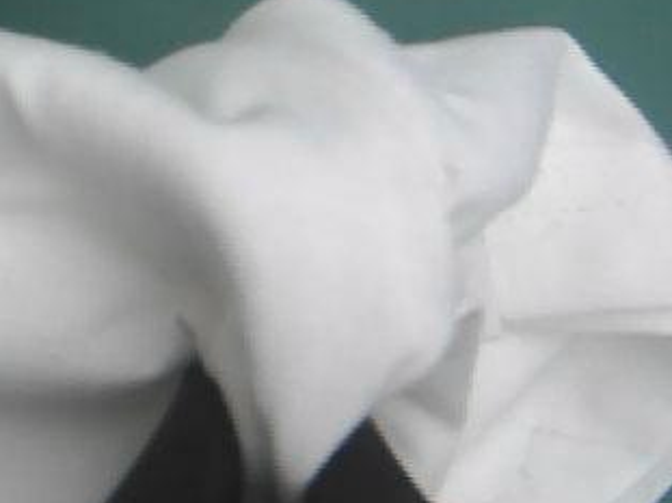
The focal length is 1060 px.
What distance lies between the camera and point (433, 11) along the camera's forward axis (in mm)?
161

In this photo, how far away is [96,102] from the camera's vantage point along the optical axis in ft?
0.38

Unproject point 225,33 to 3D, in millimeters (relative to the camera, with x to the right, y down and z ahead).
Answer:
(-16, -33, 157)

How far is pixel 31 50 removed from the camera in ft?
0.39

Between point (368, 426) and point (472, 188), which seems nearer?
point (368, 426)

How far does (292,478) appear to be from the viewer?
0.10 meters

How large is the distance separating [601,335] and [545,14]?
1.92 inches

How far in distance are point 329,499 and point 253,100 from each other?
0.05 metres

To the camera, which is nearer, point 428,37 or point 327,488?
point 327,488

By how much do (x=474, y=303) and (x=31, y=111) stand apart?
6.3 centimetres

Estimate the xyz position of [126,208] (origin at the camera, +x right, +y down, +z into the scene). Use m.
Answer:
(-0.023, -0.005, 0.117)

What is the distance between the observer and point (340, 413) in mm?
106

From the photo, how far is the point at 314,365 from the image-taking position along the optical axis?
0.357ft

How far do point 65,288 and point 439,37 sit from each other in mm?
73

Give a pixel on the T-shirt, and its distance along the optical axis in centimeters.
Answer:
(299, 236), 11.1 centimeters

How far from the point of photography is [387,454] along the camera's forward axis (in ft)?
0.33

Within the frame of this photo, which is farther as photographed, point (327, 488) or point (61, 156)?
point (61, 156)

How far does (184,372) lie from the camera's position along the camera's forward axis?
0.395 feet
